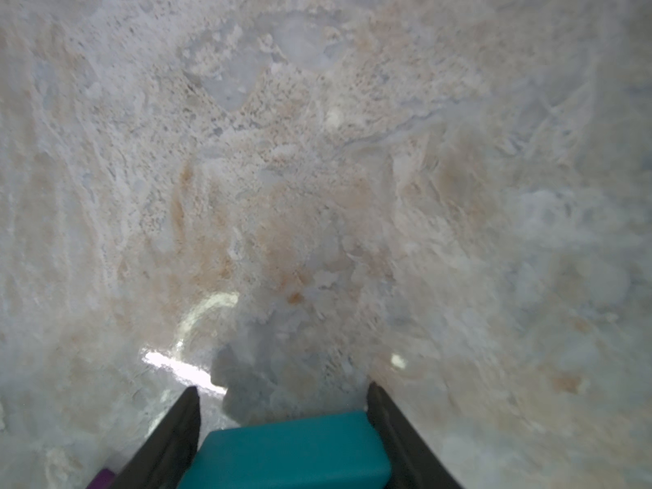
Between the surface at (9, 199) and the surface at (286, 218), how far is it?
Around 10.8 cm
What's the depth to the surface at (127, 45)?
Around 8.4 cm
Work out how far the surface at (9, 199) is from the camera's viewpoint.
Around 8.8 cm
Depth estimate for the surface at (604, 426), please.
Around 10.8 cm
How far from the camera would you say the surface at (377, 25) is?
Around 8.8 cm
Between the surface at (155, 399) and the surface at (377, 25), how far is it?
Around 14.7 cm
